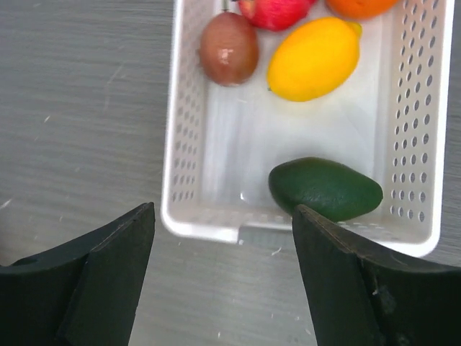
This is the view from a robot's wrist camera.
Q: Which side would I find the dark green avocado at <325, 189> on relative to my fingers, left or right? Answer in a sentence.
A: For alignment with the dark green avocado at <325, 189>, the direction of travel is right.
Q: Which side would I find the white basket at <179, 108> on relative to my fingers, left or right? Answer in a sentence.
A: For alignment with the white basket at <179, 108>, the direction of travel is left.
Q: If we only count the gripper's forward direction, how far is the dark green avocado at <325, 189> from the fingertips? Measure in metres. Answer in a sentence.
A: The fingertips would draw even with the dark green avocado at <325, 189> after a forward move of 0.06m.
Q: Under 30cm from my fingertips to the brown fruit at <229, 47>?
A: Yes
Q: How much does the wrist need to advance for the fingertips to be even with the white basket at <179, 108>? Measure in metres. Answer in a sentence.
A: Ignoring sideways offset, the white basket at <179, 108> is ahead of the fingertips along the gripper's axis by 0.12m.
